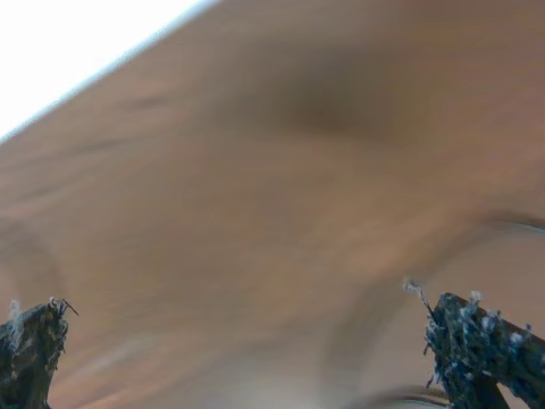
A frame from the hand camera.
> Could you estimate how much farther the spot at pixel <33, 194> is from the camera than the spot at pixel <429, 311>? Answer in a sentence.
Taking the spot at pixel <429, 311> as the reference, the spot at pixel <33, 194> is farther away by 0.103m.
> depth from camera for the spot at pixel <232, 381>
Answer in a sentence.
The distance from the camera to the spot at pixel <232, 381> is 0.313m.
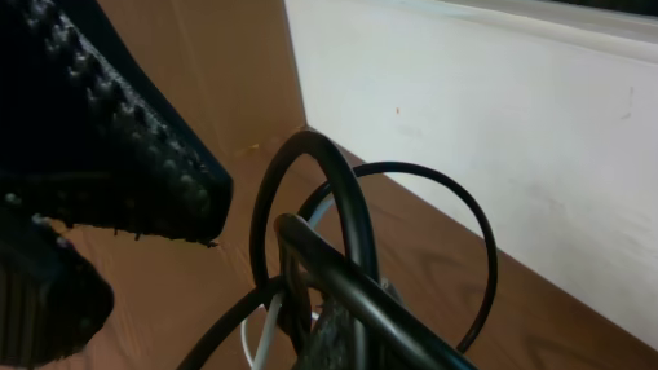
> Could you estimate how much farther the spot at pixel <313, 120> is from the camera than the spot at pixel <172, 339>? Answer in a sentence.
Taking the spot at pixel <172, 339> as the reference, the spot at pixel <313, 120> is farther away by 0.407m.
> depth from camera for the spot at pixel <657, 352>
Answer in a sentence.
The distance from the camera to the spot at pixel <657, 352> is 0.501m.
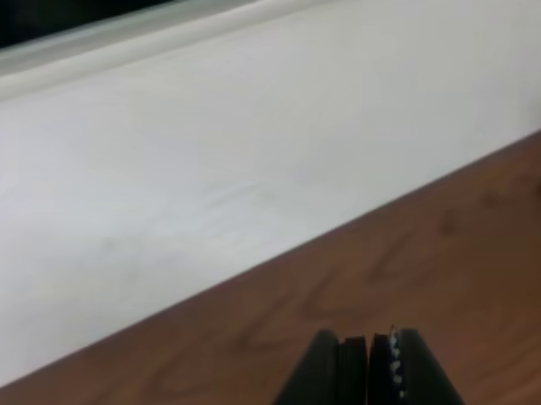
> Could you estimate how much farther the spot at pixel <382, 54> is from the camera than the spot at pixel <210, 26>? Answer in a sentence.
Taking the spot at pixel <210, 26> as the reference, the spot at pixel <382, 54> is farther away by 0.103m.
> depth from camera for the spot at pixel <363, 84>
Answer in a sentence.
The distance from the camera to the spot at pixel <363, 84> is 0.690m.
